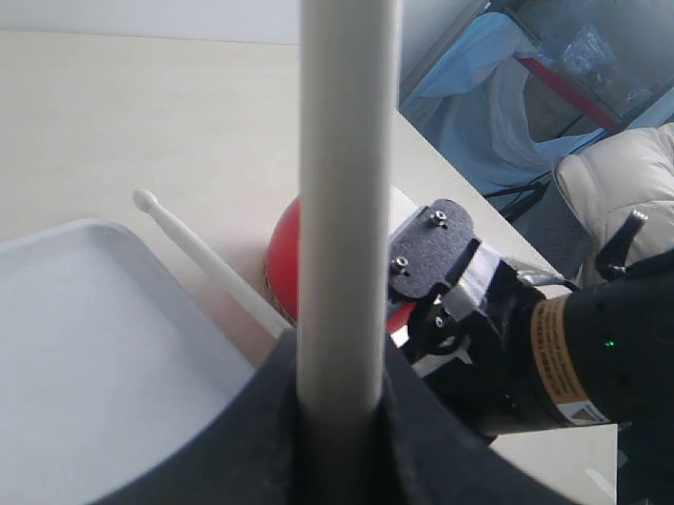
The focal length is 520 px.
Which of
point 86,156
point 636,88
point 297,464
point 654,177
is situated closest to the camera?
point 297,464

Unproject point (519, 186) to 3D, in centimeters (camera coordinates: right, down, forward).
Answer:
(71.5, -16.4, 201.5)

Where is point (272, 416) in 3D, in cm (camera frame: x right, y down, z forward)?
(-1.0, 2.9, 8.0)

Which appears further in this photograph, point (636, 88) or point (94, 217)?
point (636, 88)

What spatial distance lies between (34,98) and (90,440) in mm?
274

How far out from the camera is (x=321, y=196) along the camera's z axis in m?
0.072

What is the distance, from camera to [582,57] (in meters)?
1.606

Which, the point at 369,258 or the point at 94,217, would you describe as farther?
the point at 94,217

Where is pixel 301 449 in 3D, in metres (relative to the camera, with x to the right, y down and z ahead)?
(-0.005, 0.036, 0.084)

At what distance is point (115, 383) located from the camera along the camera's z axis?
0.299 m

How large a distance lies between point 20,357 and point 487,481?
28.5cm

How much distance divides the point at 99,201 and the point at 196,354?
13.4cm

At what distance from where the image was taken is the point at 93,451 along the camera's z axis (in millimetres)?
269

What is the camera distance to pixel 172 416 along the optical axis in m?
0.306

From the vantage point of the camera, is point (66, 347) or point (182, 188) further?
point (182, 188)

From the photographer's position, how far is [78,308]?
31.5cm

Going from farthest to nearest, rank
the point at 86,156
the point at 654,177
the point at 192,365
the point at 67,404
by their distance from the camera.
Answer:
the point at 654,177 > the point at 86,156 > the point at 192,365 > the point at 67,404

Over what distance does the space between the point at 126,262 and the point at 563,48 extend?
5.249 ft

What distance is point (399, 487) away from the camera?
2.52 inches

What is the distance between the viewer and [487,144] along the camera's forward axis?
1.886 metres

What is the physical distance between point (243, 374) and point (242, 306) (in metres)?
0.055

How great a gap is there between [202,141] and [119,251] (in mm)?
177

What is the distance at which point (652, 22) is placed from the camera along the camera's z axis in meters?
1.478
